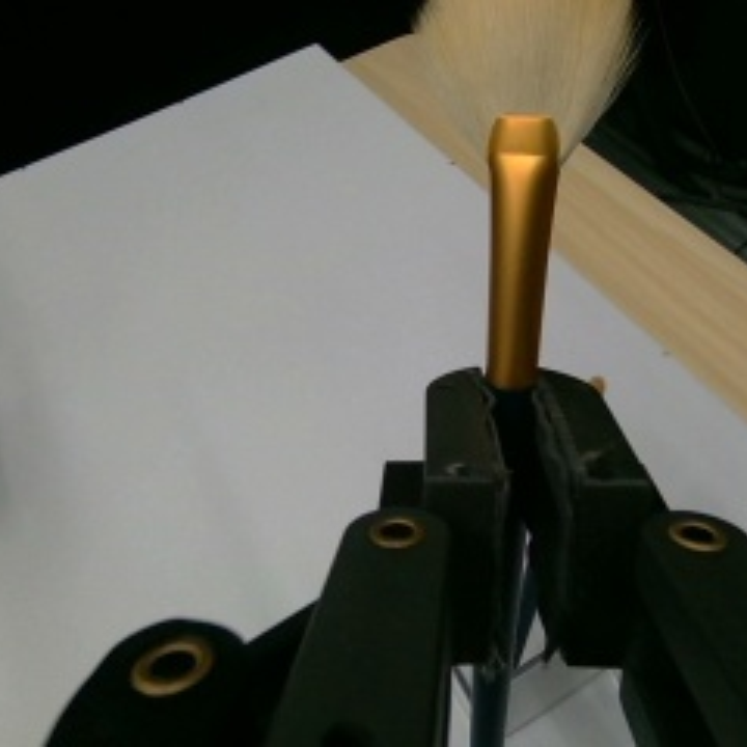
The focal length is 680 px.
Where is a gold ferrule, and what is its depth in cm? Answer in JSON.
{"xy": [524, 138], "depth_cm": 8.4}
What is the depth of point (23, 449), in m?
0.354
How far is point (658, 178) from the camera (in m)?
1.477
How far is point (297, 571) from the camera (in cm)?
29.9
